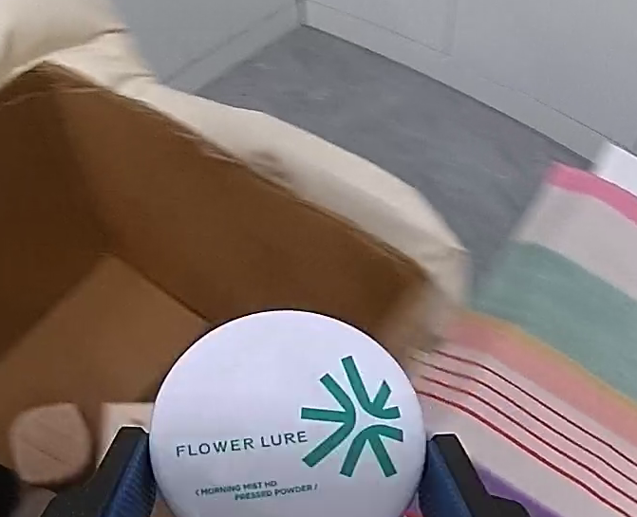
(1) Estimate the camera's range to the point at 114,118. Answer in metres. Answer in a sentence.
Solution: The estimated depth of the point at 114,118 from the camera is 0.334 m.
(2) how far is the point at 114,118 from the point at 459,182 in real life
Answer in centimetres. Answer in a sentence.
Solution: A straight line from the point at 459,182 to the point at 114,118 would be 89.7 cm long.
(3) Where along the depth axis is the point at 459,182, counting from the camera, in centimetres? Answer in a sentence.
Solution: Along the camera's viewing axis, the point at 459,182 is 113.4 cm out.
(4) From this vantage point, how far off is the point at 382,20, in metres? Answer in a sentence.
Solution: From the viewpoint of this photo, the point at 382,20 is 1.306 m away.
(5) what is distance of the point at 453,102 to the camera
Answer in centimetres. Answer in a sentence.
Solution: Relative to the camera, the point at 453,102 sits at a depth of 127.5 cm.
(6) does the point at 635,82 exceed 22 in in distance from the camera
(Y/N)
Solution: Y
